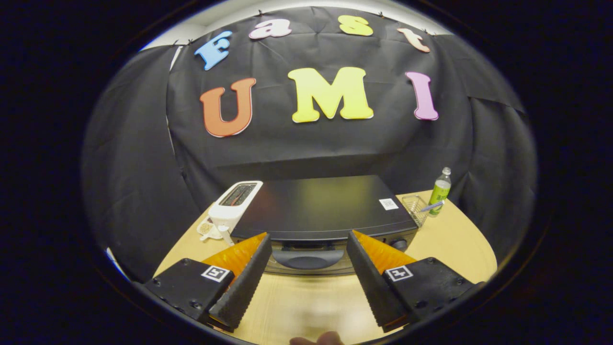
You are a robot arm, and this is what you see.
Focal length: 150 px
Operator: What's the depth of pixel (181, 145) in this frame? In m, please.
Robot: It's roughly 0.631 meters from the lens.
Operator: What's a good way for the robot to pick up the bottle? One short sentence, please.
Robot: Grip it gently around the middle and keep it upright as you lift, so it doesn't get crushed or tip over.
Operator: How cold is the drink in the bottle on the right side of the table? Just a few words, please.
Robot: Can't tell from a photo.
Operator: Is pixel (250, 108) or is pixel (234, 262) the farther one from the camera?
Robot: Pixel (250, 108), by depth.
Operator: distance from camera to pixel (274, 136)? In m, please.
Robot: Roughly 0.635 meters.
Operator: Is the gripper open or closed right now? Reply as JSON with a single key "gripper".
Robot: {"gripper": "open"}
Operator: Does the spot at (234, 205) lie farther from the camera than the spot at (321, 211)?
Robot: yes
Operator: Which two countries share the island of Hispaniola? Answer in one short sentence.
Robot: Haiti and the Dominican Republic share the island of Hispaniola.
